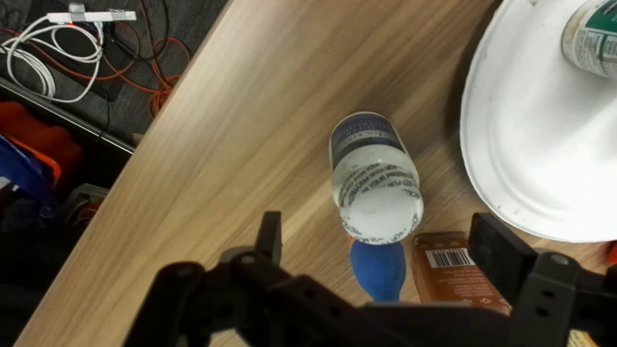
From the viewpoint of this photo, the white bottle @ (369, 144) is 183 mm away.
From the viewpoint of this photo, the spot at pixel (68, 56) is 1258 mm away.
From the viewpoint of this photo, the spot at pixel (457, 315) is 91 mm away.
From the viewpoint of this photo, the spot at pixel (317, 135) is 240 mm away.
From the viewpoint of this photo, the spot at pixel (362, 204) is 166 mm away.
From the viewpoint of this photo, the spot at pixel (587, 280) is 111 mm away.
